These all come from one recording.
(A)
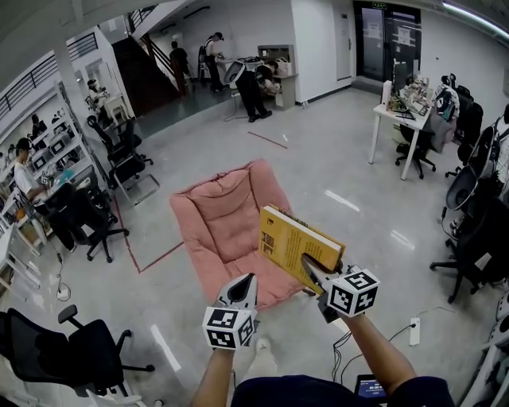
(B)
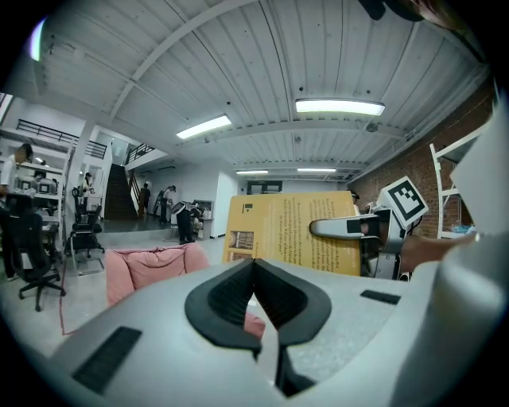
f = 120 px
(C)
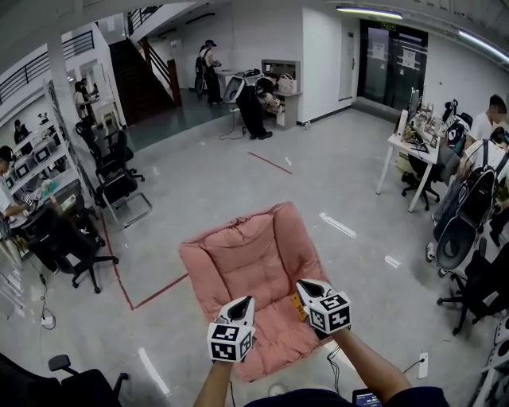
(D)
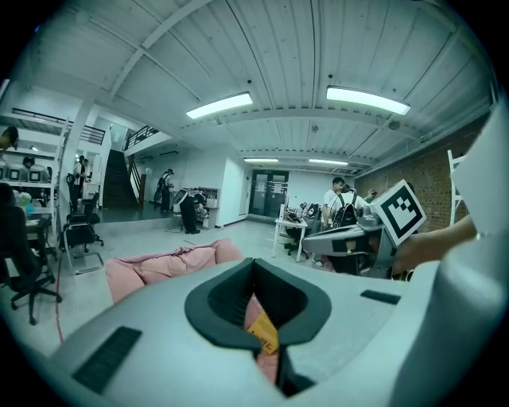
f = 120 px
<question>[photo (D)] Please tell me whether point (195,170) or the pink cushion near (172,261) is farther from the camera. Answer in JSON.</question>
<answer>{"result": "point (195,170)"}</answer>
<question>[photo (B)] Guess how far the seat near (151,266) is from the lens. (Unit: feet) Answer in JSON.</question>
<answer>{"result_ft": 2}</answer>
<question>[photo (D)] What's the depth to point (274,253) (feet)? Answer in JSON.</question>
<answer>{"result_ft": 8}</answer>
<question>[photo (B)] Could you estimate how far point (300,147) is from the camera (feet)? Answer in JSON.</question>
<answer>{"result_ft": 10}</answer>
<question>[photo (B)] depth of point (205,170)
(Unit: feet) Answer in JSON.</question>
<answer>{"result_ft": 14}</answer>
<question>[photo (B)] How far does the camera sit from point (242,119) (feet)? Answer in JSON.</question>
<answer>{"result_ft": 7}</answer>
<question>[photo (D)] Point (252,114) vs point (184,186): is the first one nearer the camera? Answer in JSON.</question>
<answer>{"result": true}</answer>
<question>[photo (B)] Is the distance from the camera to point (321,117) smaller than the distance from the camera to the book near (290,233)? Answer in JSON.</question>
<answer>{"result": false}</answer>
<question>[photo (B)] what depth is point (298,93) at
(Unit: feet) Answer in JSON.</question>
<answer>{"result_ft": 4}</answer>
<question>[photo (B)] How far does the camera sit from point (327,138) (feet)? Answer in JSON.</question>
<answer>{"result_ft": 8}</answer>
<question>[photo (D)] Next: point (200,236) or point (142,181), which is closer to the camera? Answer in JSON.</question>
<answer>{"result": "point (200,236)"}</answer>
